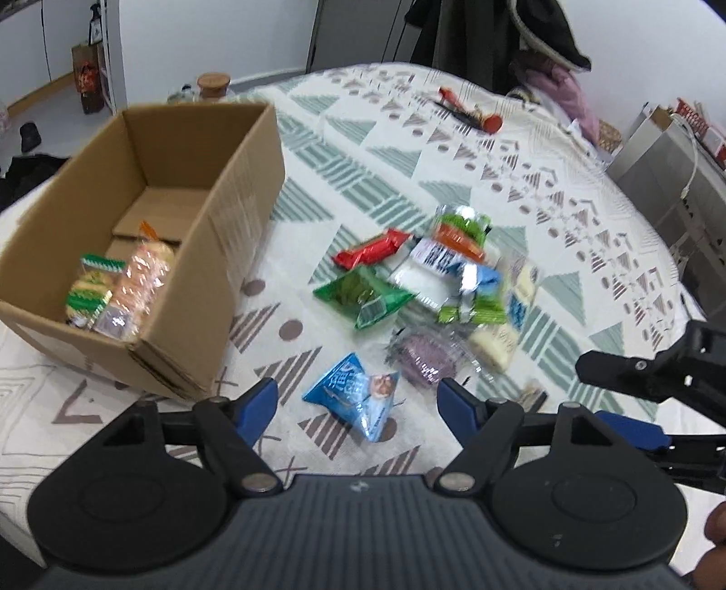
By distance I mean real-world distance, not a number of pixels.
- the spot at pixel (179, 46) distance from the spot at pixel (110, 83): 14 inches.
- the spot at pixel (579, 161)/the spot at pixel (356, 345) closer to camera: The spot at pixel (356, 345).
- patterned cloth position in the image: (567, 236)
